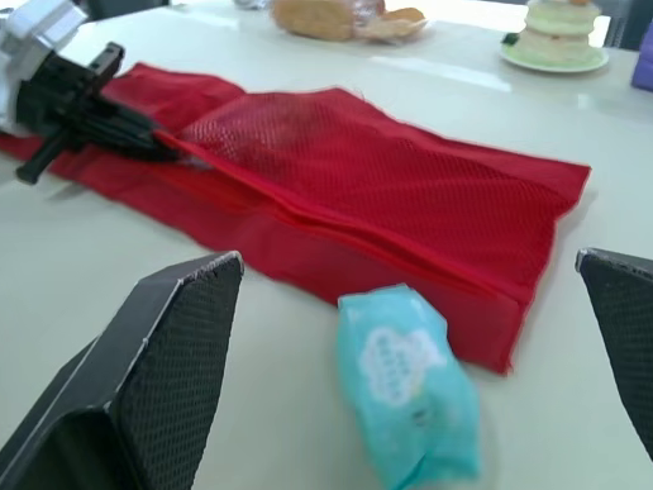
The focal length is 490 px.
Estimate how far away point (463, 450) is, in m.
0.17
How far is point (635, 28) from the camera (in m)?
0.72
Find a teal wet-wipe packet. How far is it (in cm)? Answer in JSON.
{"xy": [410, 393], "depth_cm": 18.3}
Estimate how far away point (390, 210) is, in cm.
30.5
